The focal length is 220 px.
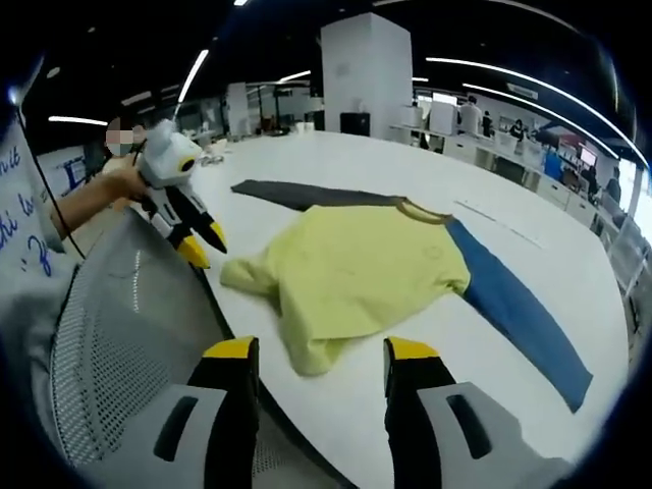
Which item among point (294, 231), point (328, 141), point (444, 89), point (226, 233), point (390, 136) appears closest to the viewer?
point (294, 231)

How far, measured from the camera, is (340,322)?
0.211 meters

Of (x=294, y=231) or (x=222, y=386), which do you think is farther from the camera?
(x=294, y=231)

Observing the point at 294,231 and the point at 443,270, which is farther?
the point at 294,231

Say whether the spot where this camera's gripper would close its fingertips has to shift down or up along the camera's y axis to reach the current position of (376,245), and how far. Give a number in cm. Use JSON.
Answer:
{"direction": "up", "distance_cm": 5.7}

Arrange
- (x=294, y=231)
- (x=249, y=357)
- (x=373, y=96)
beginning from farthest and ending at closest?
1. (x=373, y=96)
2. (x=294, y=231)
3. (x=249, y=357)

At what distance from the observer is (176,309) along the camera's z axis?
0.808 feet

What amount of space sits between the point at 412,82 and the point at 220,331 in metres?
3.868

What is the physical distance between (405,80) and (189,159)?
3.576 metres

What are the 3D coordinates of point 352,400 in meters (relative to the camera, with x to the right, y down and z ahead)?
(0.028, 0.144, 0.162)

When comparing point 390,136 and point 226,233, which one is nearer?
point 226,233

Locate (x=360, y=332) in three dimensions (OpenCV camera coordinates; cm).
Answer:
(4.0, 9.1, 21.2)

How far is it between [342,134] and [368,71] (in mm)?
1783

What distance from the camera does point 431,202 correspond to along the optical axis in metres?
0.480

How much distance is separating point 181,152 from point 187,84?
6515mm

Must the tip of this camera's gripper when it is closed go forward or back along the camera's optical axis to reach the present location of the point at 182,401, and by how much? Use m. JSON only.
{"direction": "back", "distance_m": 0.080}

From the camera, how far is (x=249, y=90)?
4511 mm

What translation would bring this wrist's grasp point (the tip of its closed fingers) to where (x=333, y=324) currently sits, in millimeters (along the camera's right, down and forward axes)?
(0, 23, 79)

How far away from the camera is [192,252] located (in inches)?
9.23

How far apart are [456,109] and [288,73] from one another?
15.950 feet

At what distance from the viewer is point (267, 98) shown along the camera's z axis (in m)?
4.815

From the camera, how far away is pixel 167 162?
20.2 cm

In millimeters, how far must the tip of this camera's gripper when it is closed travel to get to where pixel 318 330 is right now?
72

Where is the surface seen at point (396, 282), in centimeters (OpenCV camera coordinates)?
(9.7, 4.8, 26.9)

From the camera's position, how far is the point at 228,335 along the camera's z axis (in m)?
0.228

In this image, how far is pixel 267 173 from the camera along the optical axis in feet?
2.273

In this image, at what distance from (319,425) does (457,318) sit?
0.665ft
